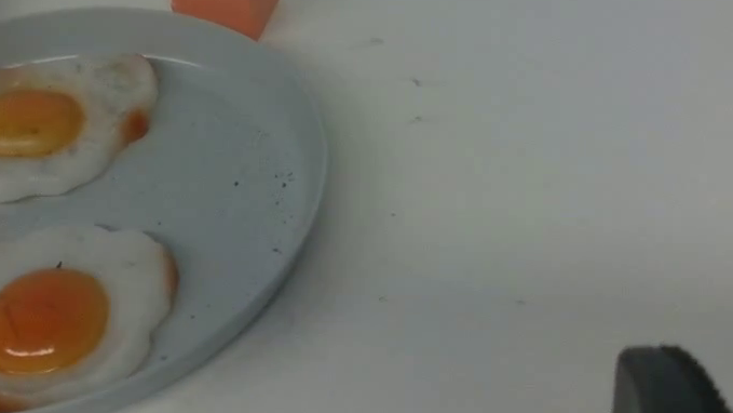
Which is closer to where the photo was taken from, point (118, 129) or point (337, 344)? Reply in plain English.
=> I'd say point (337, 344).
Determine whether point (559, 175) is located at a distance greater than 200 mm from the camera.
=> yes
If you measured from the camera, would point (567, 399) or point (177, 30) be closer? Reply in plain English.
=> Point (567, 399) is nearer.
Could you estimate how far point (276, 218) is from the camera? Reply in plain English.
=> Approximately 318 mm.
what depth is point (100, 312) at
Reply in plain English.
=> Approximately 286 mm.
